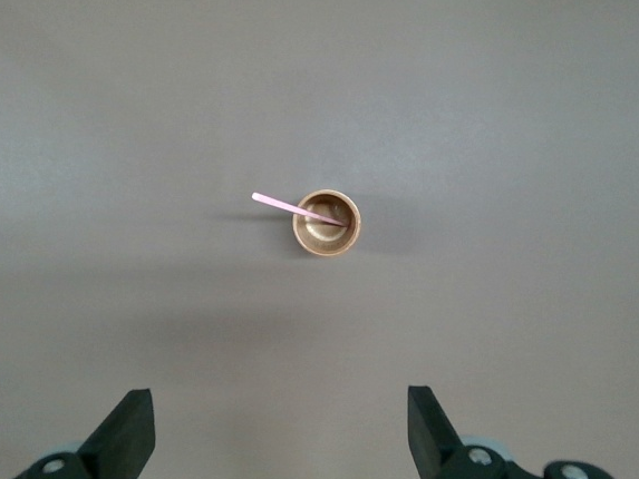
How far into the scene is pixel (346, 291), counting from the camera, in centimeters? Approximately 65.3 cm.
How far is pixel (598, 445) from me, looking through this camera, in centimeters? The depth is 66.9 cm.
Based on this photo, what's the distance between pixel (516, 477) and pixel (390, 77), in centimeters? Around 59.4 cm.
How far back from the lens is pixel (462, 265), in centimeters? About 64.5 cm.
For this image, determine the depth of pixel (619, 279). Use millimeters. 642 mm.
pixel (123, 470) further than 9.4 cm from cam Yep.
